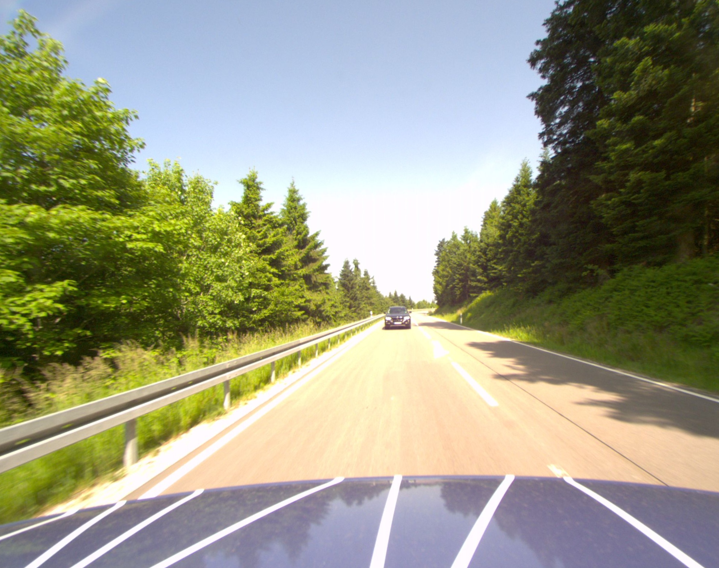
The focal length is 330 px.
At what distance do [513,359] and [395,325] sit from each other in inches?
564

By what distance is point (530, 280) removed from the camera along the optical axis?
85.5 ft

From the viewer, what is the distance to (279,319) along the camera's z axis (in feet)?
78.2

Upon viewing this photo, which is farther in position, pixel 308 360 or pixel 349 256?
pixel 349 256

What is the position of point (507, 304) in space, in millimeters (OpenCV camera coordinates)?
(12776, 1736, 26944)

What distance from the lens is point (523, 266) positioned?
28.3 m

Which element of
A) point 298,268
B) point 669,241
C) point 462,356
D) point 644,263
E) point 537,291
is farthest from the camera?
point 298,268

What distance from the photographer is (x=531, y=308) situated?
71.2ft

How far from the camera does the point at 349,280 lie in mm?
67169

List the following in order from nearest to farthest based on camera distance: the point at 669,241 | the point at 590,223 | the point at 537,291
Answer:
the point at 669,241
the point at 590,223
the point at 537,291

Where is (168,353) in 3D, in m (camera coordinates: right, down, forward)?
(-6.19, 2.32, 11.60)

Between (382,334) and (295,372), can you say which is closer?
(295,372)

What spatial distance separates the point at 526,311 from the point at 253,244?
61.9 ft

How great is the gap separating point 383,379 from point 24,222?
7.43m

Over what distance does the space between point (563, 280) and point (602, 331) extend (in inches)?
465

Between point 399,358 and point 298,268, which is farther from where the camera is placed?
point 298,268

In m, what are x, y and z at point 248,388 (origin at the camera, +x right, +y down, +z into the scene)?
(-2.18, 2.10, 6.80)

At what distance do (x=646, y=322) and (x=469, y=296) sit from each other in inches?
1639

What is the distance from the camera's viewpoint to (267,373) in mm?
7719

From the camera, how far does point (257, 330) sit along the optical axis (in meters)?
22.5

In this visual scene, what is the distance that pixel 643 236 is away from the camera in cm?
1171

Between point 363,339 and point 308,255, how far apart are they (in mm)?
13179

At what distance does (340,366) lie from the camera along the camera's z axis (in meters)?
9.87
